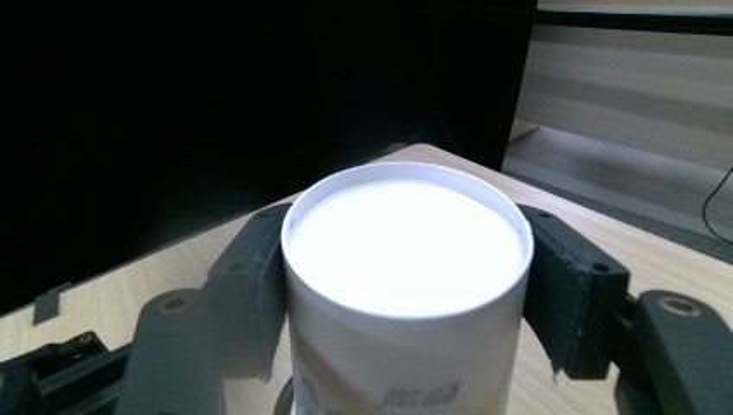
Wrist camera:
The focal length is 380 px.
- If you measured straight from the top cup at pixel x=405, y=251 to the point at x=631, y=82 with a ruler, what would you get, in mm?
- 1555 mm
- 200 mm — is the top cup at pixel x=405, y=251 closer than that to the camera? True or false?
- True
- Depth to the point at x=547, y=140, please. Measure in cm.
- 195.9 cm
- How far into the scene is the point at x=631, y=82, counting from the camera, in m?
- 1.270 m
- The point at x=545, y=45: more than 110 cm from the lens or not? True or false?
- True
